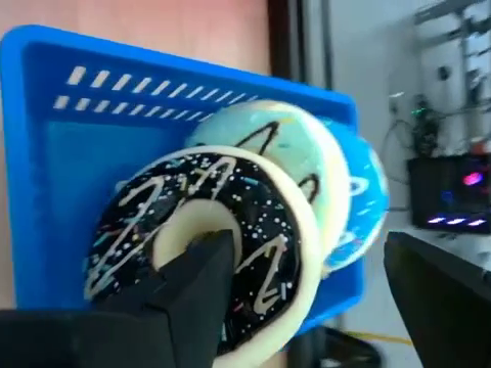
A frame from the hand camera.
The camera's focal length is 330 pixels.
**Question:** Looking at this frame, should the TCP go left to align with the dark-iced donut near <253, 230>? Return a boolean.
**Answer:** true

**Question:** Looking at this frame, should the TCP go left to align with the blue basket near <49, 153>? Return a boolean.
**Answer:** true

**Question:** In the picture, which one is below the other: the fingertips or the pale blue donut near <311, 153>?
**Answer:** In the picture, the fingertips are below the pale blue donut near <311, 153>.

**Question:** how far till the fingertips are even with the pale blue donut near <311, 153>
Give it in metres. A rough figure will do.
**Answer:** Something like 0.03 m.

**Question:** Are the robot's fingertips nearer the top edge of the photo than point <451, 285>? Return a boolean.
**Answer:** True.

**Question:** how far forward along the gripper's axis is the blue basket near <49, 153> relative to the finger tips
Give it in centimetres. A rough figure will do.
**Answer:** Close to 3 cm.

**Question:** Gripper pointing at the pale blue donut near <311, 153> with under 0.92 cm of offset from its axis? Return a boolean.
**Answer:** false

